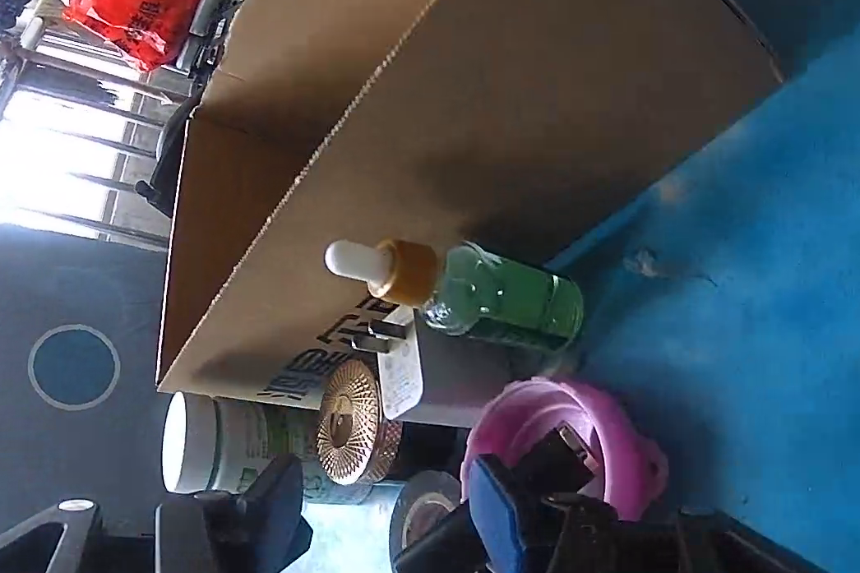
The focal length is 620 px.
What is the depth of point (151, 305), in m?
1.520
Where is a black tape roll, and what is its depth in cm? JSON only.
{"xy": [430, 495], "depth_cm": 26.4}
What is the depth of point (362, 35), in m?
0.377
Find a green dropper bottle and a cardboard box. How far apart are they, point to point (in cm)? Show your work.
Green dropper bottle: at (480, 294), depth: about 20.3 cm
Cardboard box: at (466, 42), depth: about 14.5 cm
Offset across the image: about 6.3 cm
Depth offset = 20.3 - 14.5 = 5.8 cm
Total distance = sqrt(offset across the image^2 + depth offset^2) = sqrt(6.3^2 + 5.8^2) = 8.6 cm
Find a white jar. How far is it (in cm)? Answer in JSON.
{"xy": [215, 443], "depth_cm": 28.7}
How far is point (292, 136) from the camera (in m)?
0.455
